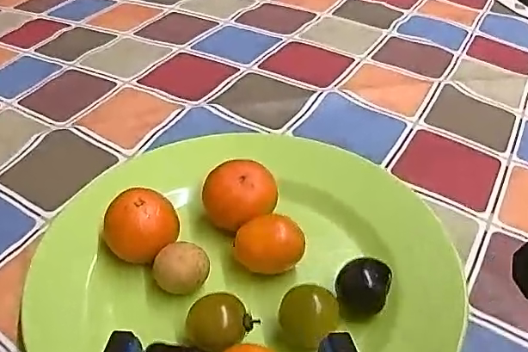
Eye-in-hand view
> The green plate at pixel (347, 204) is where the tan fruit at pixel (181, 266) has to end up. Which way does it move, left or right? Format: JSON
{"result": "right"}
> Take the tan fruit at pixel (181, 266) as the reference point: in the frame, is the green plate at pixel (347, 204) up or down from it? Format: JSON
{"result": "up"}
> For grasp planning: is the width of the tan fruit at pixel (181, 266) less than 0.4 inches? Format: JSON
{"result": false}
